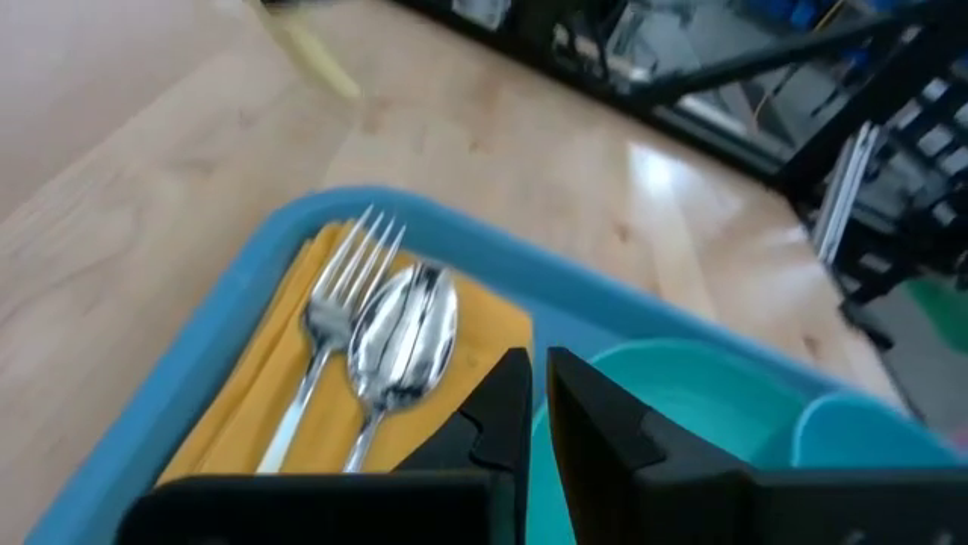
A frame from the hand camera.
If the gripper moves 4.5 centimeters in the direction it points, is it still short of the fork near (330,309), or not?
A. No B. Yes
B.
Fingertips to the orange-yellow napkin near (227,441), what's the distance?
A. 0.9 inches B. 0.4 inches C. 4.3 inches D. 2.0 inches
C.
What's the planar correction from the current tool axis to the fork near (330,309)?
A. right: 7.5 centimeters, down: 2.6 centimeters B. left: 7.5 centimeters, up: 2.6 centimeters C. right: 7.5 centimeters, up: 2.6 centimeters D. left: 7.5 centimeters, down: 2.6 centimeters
D.
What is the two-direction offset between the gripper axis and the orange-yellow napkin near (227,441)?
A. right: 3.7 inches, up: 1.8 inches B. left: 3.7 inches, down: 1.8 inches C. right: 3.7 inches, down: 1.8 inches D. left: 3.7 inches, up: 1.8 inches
B.
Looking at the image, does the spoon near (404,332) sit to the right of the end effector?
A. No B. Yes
A.
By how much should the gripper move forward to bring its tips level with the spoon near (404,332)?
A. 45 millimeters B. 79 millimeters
B.
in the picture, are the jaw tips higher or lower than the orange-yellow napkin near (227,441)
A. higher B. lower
A.
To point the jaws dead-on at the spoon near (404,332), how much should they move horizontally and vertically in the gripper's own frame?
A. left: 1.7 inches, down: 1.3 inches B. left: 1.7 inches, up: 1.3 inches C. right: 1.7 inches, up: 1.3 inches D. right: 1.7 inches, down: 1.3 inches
A.
